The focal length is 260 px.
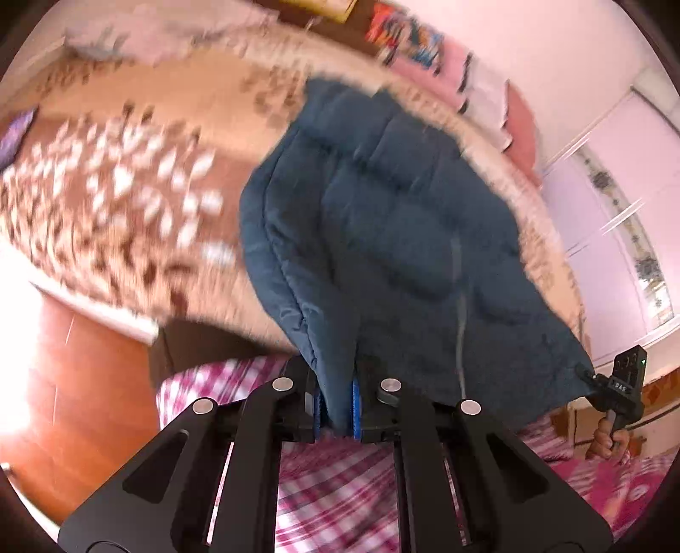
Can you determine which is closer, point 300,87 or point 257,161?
point 257,161

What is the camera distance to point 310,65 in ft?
1.594

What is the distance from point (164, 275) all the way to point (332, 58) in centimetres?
77.8

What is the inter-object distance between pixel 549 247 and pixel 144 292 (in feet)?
3.791

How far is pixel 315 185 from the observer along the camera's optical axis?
0.829 ft

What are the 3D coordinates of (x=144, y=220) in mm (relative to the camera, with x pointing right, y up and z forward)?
(-176, 48, 188)

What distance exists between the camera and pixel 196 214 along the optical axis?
0.707 feet

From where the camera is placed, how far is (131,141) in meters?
0.203

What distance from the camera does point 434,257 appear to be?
29.6 centimetres

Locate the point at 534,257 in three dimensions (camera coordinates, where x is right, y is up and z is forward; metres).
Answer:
(0.566, 0.042, 0.584)

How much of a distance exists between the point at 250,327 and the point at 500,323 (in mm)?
335

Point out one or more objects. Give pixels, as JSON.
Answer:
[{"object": "bed", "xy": [106, 179]}]

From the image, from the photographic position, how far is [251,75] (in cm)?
35.8

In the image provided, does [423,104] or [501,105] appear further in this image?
[501,105]

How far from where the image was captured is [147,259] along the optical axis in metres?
0.182

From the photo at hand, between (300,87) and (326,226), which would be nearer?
(326,226)

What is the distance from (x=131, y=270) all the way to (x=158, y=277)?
0.029 metres

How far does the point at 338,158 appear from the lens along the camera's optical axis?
0.944ft
